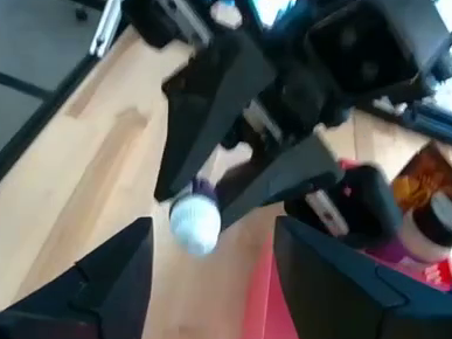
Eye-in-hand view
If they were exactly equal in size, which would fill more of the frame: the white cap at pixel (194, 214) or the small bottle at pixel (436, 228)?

the white cap

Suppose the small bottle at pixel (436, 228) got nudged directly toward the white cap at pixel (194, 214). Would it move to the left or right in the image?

left

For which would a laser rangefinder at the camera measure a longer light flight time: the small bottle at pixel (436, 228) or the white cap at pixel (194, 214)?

the small bottle

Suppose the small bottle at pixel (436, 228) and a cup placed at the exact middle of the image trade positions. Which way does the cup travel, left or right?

right

